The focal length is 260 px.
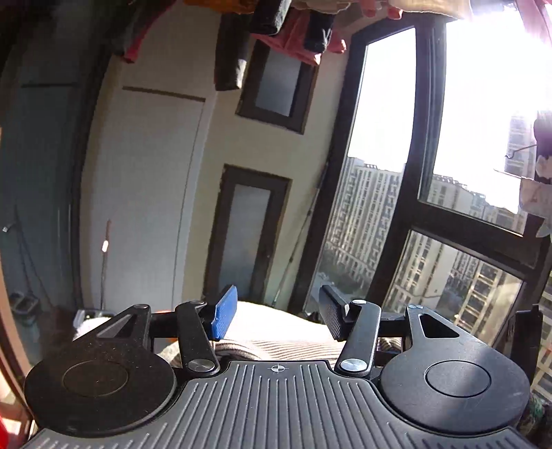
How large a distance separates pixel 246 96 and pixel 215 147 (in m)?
0.36

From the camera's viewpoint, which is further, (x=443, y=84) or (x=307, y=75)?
(x=307, y=75)

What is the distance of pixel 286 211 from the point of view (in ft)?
5.51

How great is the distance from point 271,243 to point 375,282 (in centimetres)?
77.1

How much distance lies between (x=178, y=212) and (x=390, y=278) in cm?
119.3

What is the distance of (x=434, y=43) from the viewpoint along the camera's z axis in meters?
0.81

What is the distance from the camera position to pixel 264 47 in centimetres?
133.9

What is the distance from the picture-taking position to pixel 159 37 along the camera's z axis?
107.0 centimetres

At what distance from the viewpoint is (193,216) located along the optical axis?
4.879ft

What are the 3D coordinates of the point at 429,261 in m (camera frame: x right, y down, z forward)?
(0.658, 0.149, 0.961)

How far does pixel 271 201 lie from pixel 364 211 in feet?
1.93

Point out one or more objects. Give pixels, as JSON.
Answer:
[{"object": "striped sweater", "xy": [276, 349]}, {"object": "window", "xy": [390, 221]}]

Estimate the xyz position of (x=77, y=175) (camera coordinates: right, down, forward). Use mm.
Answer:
(-1099, -287, 1092)

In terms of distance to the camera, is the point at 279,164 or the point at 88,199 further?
the point at 279,164

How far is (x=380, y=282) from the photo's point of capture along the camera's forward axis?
45.46 inches

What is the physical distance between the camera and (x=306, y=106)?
5.025 ft

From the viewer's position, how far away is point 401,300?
109.0 cm

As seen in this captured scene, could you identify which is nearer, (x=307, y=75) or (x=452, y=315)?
(x=452, y=315)
